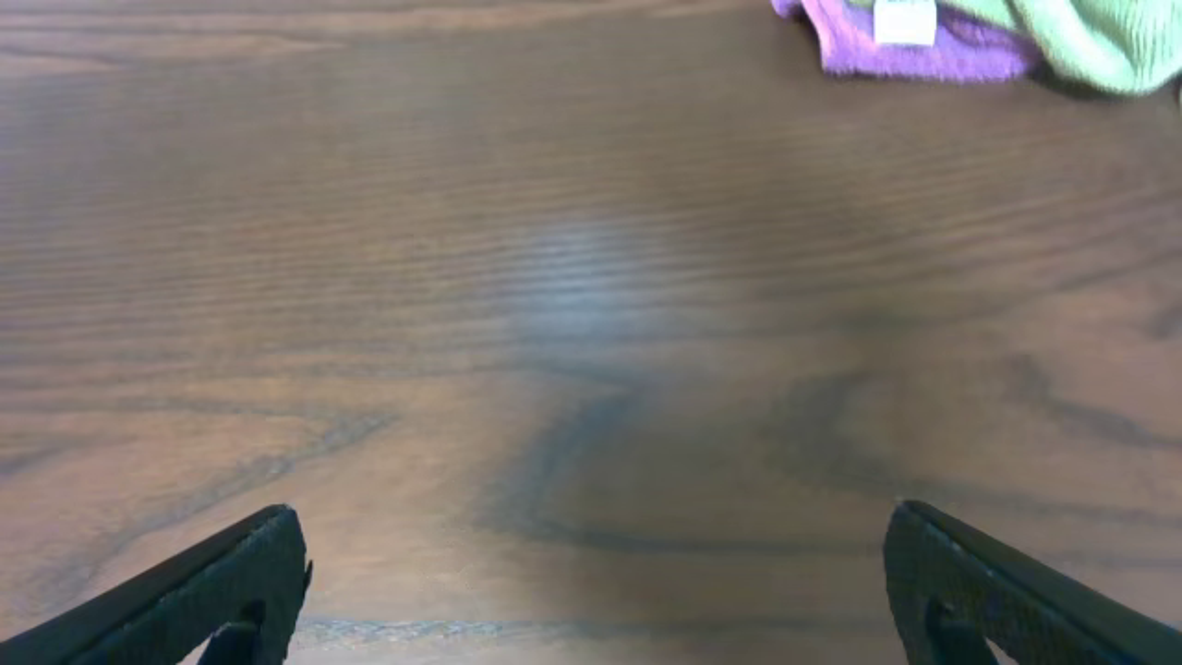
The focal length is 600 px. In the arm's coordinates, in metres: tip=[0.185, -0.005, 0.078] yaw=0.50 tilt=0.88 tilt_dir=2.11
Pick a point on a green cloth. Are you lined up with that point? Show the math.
Green cloth: at (1109, 37)
Where the gripper would land if lowered vertically: (599, 583)
Gap right in the picture ≈ 0.184 m
Gap up in the picture ≈ 0.180 m
Picture right, in the arm's axes = (cos(yaw), sin(yaw)) = (cos(0.50), sin(0.50)) = (0.878, 0.479)
Picture up, in the arm's axes = (-sin(yaw), cos(yaw)) = (-0.479, 0.878)
Move = gap right × picture right + gap up × picture up = 0.184 × (0.878, 0.479) + 0.180 × (-0.479, 0.878) = (0.075, 0.246) m
Target = tip + move = (0.185, -0.005) + (0.075, 0.246) = (0.260, 0.241) m
Length of the move = √(0.075² + 0.246²) = 0.257 m
Lined up (within 0.02 m)? 0.257 ≥ 0.02, so no
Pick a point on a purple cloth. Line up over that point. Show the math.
Purple cloth: at (905, 56)
Where the gripper would land if lowered vertically: (599, 583)
Gap right in the picture ≈ 0.125 m
Gap up in the picture ≈ 0.197 m
Picture right, in the arm's axes = (cos(yaw), sin(yaw)) = (cos(0.50), sin(0.50)) = (0.878, 0.479)
Picture up, in the arm's axes = (-sin(yaw), cos(yaw)) = (-0.479, 0.878)
Move = gap right × picture right + gap up × picture up = 0.125 × (0.878, 0.479) + 0.197 × (-0.479, 0.878) = (0.015, 0.233) m
Target = tip + move = (0.185, -0.005) + (0.015, 0.233) = (0.200, 0.228) m
Length of the move = √(0.015² + 0.233²) = 0.233 m
Lined up already (within 0.02 m)? 0.233 ≥ 0.02, so no
